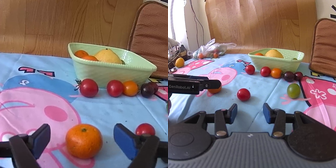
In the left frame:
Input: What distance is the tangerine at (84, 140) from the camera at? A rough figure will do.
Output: 147 millimetres
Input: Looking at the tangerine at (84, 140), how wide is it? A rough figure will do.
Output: 36 millimetres
